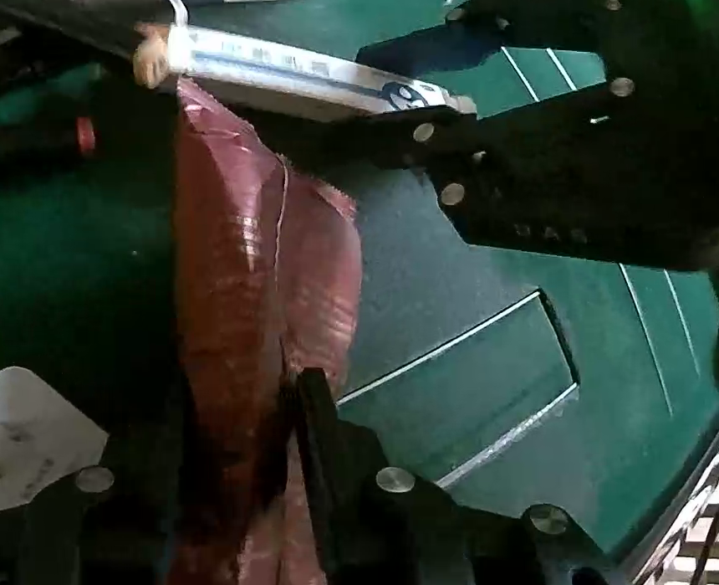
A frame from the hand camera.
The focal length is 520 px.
<question>How far away does the red foil pouch sit from the point where this was shot? Not visible? Then just say 'n/a'.</question>
<answer>Approximately 4.2 in.</answer>
<question>Pick the nearer of pixel (593, 508) and pixel (364, 362).</question>
<answer>Pixel (364, 362).</answer>
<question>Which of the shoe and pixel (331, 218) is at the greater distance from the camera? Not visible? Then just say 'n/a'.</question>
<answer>n/a</answer>
